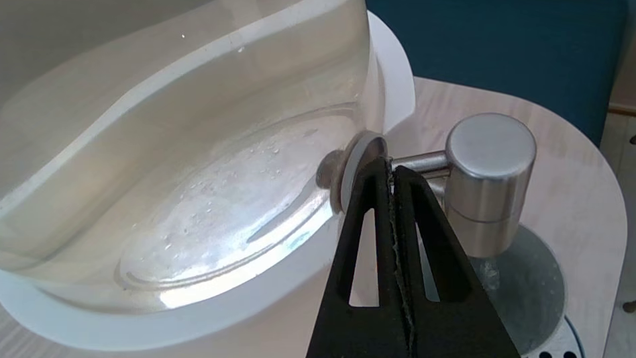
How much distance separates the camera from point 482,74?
93.4 centimeters.

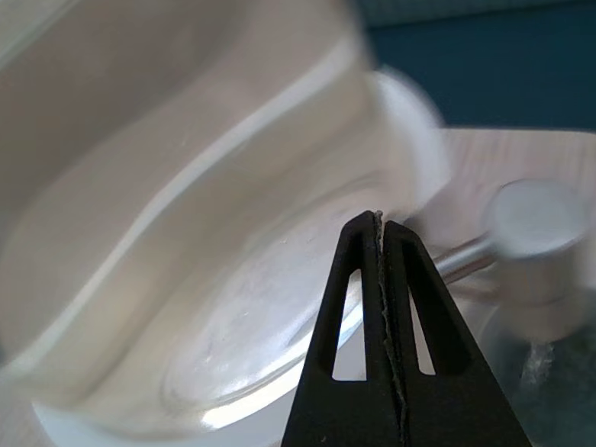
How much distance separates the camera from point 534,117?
89.1 centimeters.

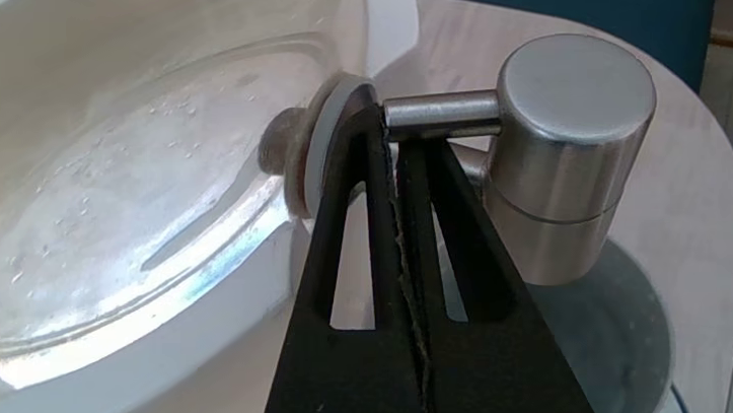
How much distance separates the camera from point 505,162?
12.4 centimeters.

